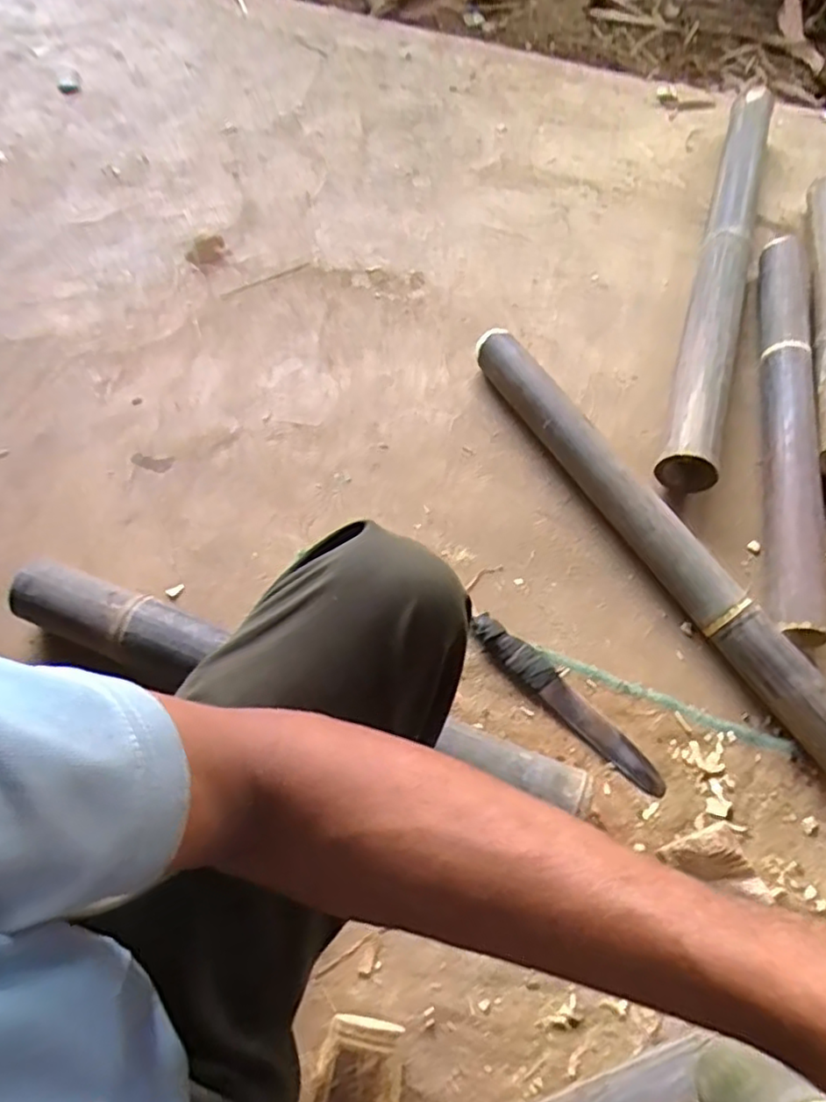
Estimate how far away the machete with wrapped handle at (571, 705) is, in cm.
70.5
